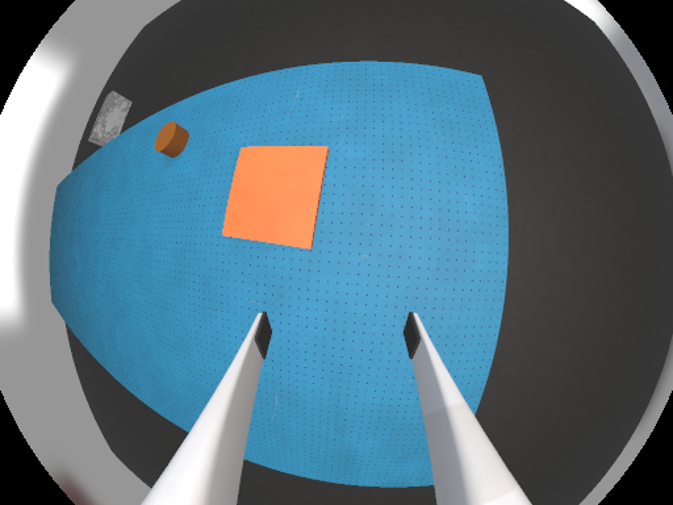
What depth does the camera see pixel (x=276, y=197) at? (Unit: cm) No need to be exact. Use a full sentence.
From the look of it, pixel (x=276, y=197) is 23 cm from the camera.
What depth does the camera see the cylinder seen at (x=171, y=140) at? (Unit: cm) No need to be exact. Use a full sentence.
From the look of it, the cylinder seen at (x=171, y=140) is 23 cm from the camera.
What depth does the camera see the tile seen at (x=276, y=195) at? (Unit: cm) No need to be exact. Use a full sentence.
From the look of it, the tile seen at (x=276, y=195) is 23 cm from the camera.
